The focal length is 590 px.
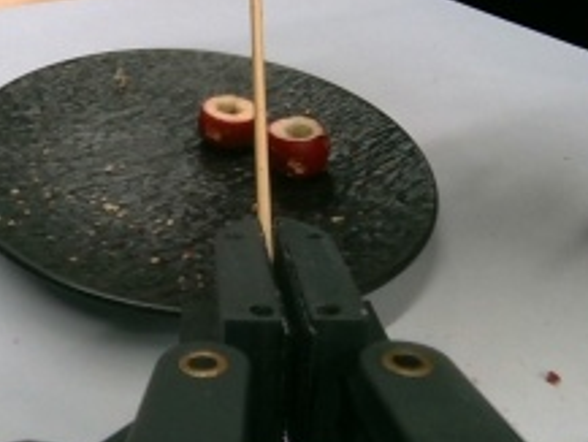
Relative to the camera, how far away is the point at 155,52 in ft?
1.081

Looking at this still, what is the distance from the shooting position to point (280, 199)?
26.1cm

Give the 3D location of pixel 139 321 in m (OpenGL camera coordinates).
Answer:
(-0.055, -0.035, -0.201)

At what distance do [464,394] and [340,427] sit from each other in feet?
0.062

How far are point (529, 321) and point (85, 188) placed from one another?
18.6cm

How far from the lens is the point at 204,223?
238mm

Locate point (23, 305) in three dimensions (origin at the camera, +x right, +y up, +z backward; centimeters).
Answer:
(-9.5, -3.0, -19.5)

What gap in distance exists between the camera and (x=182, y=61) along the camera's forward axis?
0.331 m

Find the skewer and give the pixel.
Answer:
(256, 74)

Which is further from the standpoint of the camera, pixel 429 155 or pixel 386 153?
pixel 429 155

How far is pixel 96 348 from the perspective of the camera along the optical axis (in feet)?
0.617

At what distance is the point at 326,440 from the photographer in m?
0.079

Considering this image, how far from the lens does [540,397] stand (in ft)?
0.701

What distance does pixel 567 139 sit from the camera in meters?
0.384

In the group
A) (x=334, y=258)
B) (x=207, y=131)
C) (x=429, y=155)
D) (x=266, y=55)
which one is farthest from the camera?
(x=266, y=55)

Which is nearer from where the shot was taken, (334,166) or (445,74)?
(334,166)

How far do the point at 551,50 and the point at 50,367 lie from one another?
1.567 ft

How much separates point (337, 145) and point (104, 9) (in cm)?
23.9
